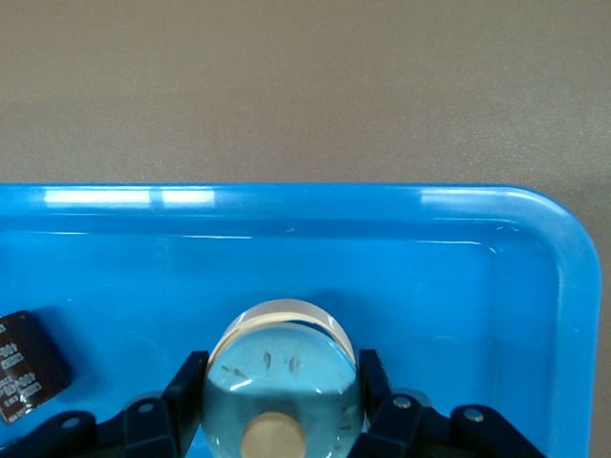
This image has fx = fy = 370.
How far from the camera would you say the shiny blue bell @ x=284, y=354 is? [inches]
4.8 inches
Can you estimate how far point x=562, y=266 is from the shiny blue bell @ x=284, y=354? [inches]
4.1 inches
Is the gap between the camera and point x=200, y=78 smaller than 4 inches? Yes or no?
No
Am I right that point x=420, y=284 is closer to the camera than point x=562, y=266, or not? Yes or no?
No
Is the distance from the camera to point x=77, y=60 greater than the distance to point x=273, y=357? Yes or no?
Yes
Estimate depth: point x=275, y=388. [inches]
4.6 inches
